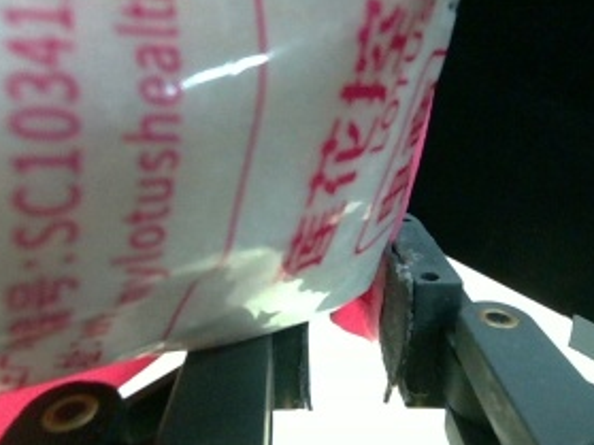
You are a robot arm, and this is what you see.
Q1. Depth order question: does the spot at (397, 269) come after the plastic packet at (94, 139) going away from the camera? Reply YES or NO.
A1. YES

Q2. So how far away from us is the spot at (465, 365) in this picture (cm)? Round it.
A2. That's 7cm.

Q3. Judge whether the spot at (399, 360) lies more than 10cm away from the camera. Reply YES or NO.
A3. NO

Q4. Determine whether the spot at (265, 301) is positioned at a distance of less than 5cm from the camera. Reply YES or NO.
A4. NO

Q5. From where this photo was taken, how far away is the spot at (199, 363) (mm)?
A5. About 65mm from the camera.

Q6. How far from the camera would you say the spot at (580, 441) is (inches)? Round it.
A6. Roughly 2in from the viewpoint.

